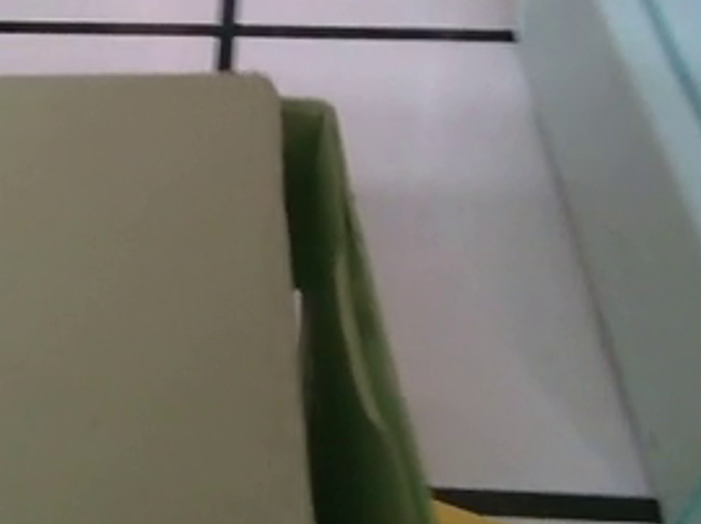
the point at (x=619, y=180) z-depth: 156 mm
the point at (x=463, y=273) z-depth: 174 mm
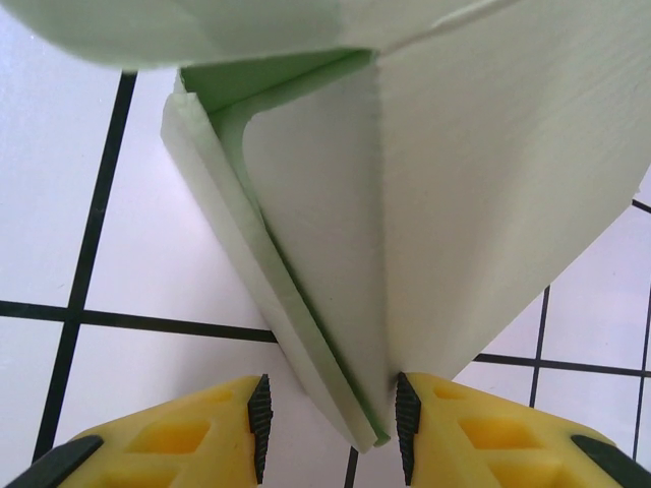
the point at (x=489, y=434) z-depth: 71 mm
the point at (x=281, y=409) z-depth: 137 mm
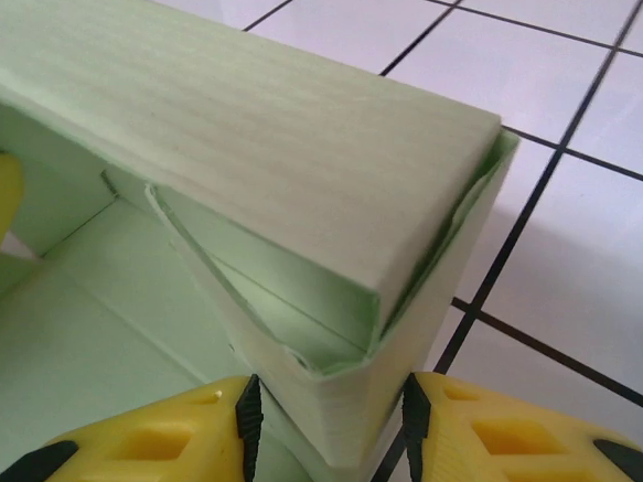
the point at (x=397, y=72) z-depth: 241 mm
the point at (x=97, y=442) z-depth: 64 mm
